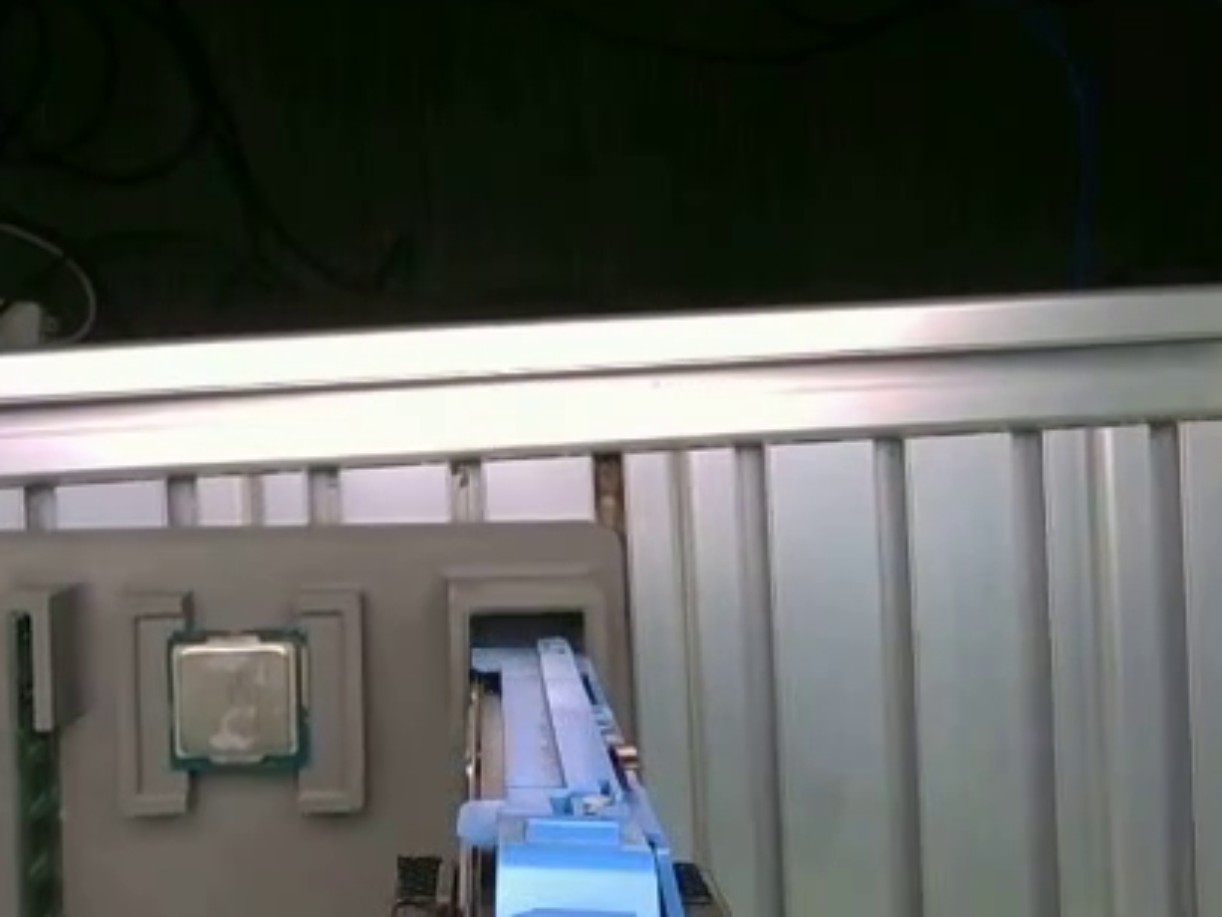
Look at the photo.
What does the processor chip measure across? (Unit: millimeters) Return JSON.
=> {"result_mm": 34}
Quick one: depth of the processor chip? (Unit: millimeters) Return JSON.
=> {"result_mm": 312}
